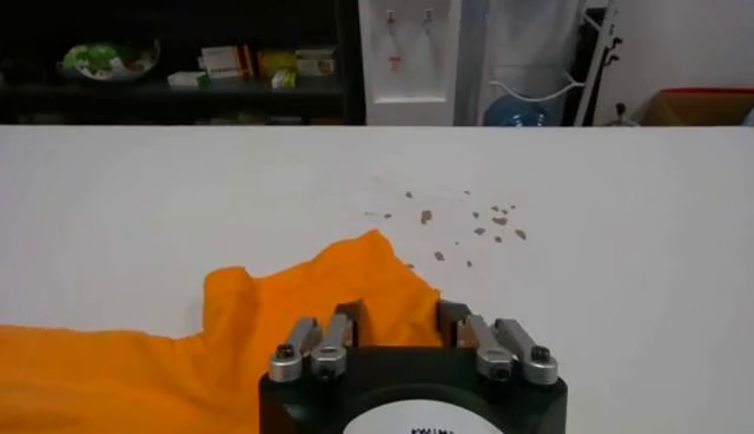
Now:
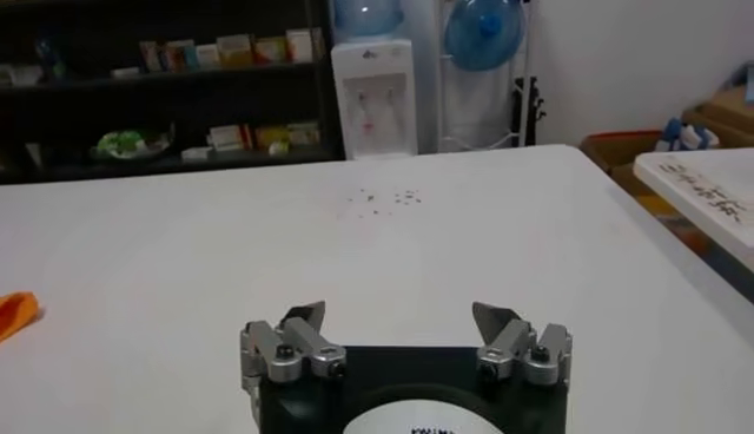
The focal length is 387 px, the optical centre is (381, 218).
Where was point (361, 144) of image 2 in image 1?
[385, 84]
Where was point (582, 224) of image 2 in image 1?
out of view
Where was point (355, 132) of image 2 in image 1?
[379, 67]
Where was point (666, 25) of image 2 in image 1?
out of view
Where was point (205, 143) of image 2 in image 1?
[196, 66]
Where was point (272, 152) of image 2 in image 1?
[276, 85]
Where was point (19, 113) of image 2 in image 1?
out of view
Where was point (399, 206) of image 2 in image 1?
[488, 250]
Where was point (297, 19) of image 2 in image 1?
out of view
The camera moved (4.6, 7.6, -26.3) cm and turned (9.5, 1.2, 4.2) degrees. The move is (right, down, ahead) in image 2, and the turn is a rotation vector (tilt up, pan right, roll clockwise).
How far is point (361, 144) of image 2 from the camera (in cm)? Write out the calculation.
In image 1: (385, 84)
Lens distortion: small
With the camera's turn undone = (385, 84) rotated by (-9.5, -1.2, -4.2) degrees = (370, 153)
Parallax in x = 370 − 361 = 9 px, too small to triangulate
Depth ≈ 158.6 cm
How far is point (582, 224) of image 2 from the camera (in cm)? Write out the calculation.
In image 1: out of view, so can't triangulate
Depth ≈ 44.1 cm
